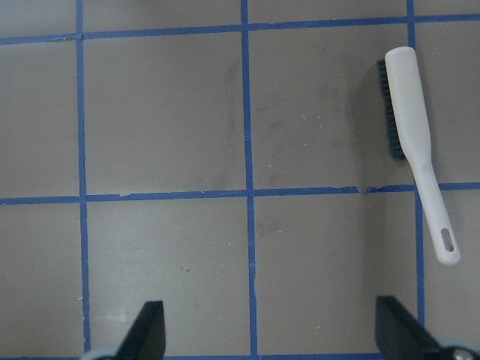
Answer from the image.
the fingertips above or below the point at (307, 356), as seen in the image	Above.
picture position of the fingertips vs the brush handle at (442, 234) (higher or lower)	Lower.
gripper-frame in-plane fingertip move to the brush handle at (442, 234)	22 centimetres right; 3 centimetres down.
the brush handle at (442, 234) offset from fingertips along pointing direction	25 centimetres.
